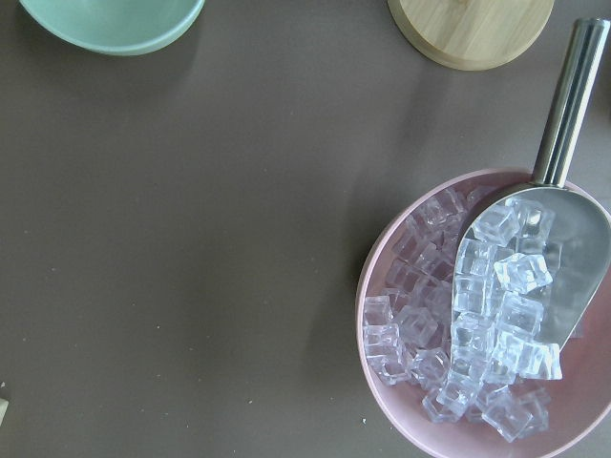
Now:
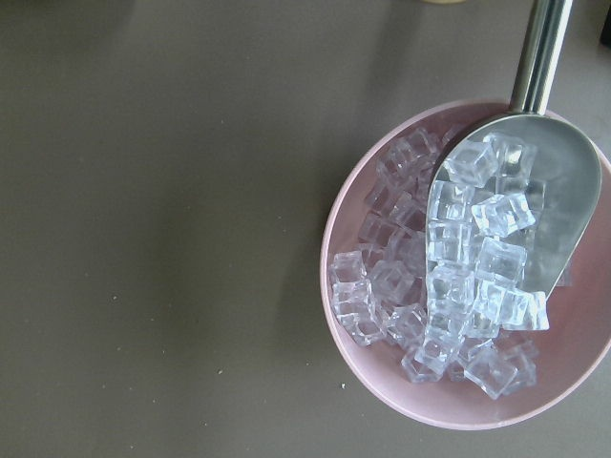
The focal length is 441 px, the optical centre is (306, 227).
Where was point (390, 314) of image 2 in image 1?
[414, 356]
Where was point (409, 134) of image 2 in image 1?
[438, 194]
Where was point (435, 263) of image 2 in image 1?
[459, 313]
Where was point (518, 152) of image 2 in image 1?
[538, 215]
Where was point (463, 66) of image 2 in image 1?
[486, 128]
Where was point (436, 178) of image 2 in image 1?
[464, 237]
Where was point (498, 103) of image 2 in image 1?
[522, 172]
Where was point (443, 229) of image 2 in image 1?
[468, 282]
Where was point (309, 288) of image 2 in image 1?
[337, 326]
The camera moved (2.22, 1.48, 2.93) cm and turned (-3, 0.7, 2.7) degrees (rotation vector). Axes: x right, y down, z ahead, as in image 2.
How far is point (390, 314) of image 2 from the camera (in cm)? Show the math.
In image 1: (414, 356)
Lens distortion: small
With the camera's turn undone = (414, 356) rotated by (3, -0.7, -2.7) degrees = (412, 326)
Disparity in x = 412 − 390 = 22 px
Pixels from centre = 412 − 306 = 106 px
Depth = (focal length × move right − pixels from centre × move ahead) ÷ disparity = (441 × 2.22 − 106 × 2.93) ÷ 22 = (979.02 − 310.58) ÷ 22 = 668.44 ÷ 22 = 30.4 cm
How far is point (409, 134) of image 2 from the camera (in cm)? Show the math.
In image 1: (438, 194)
Lens distortion: small
With the camera's turn undone = (438, 194) rotated by (3, -0.7, -2.7) degrees = (431, 165)
Disparity in y = 165 − 134 = 31 px
Pixels from centre = 165 − 227 = -62 px
Depth = (focal length × move down − pixels from centre × move ahead) ÷ disparity = (441 × 1.48 − (-62) × 2.93) ÷ 31 = (652.68 − (-181.66)) ÷ 31 = 834.34 ÷ 31 = 26.9 cm
